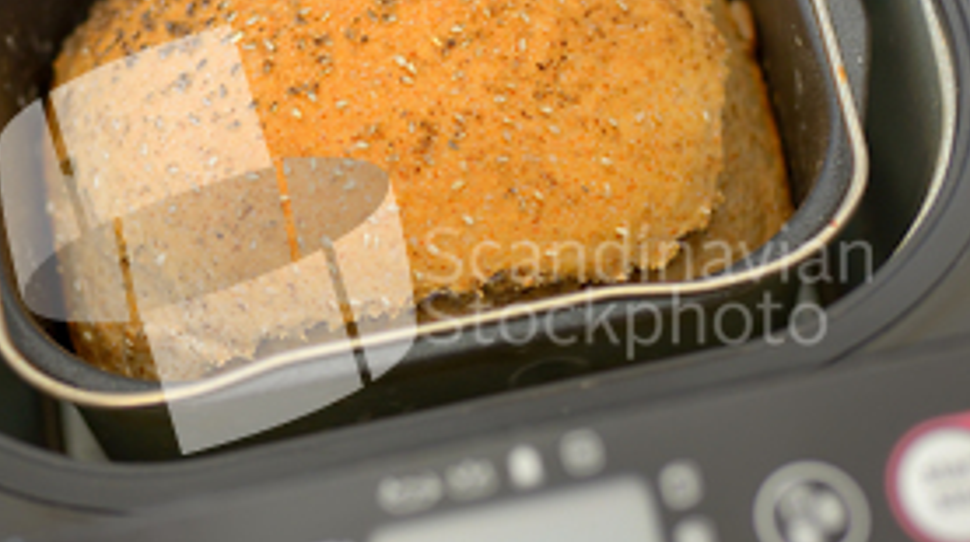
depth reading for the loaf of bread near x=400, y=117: 42.5 centimetres
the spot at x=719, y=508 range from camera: 34.8 centimetres
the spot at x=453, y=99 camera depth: 42.6 centimetres
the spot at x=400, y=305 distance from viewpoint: 42.0 centimetres
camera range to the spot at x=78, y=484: 36.3 centimetres
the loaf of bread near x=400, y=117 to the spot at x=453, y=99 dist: 1.1 centimetres
